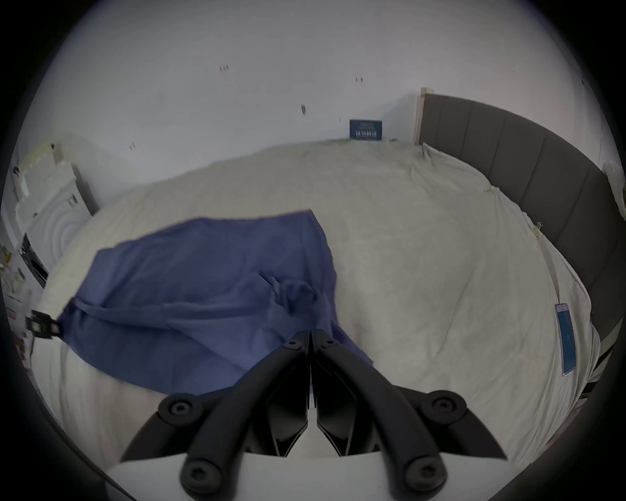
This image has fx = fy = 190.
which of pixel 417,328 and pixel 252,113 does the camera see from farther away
Pixel 252,113
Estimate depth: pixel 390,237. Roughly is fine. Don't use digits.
Twenty-eight centimetres
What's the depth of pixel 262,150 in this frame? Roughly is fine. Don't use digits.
Seventy-seven centimetres
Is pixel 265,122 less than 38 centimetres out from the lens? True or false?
False
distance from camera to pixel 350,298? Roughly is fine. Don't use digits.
Twenty-two centimetres
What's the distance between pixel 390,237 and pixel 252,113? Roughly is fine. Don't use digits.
Eighty-two centimetres
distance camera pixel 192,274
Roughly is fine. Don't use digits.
Twenty-four centimetres
